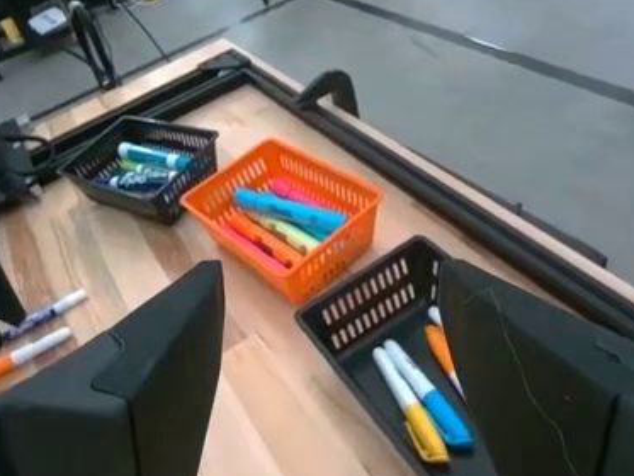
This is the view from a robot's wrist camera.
Question: Required end-effector translation to the white-capped marker at pixel (444, 417)?
Answer: The white-capped marker at pixel (444, 417) is 0.090 m to the right, 0.198 m down and 0.169 m forward.

Question: what sideways move puts the gripper in line with the orange basket at pixel (274, 160)?
Answer: Around 0.016 m to the left.

Question: Is the orange basket at pixel (274, 160) still farther away than 0.84 m along the line the tool tip is pointing? Write 1 for yes and 0 for no.
Answer: 0

